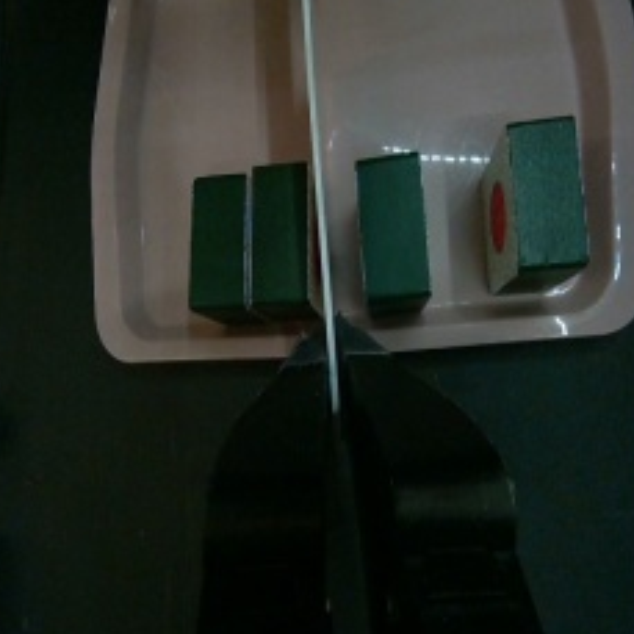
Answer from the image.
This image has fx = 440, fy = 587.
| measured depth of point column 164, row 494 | 7.5 inches. |
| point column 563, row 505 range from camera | 6.5 inches. |
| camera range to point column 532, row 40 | 7.1 inches. |
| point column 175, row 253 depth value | 7.7 inches. |
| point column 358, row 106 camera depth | 7.5 inches. |
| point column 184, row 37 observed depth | 8.2 inches. |
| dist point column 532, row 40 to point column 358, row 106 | 3.0 inches. |
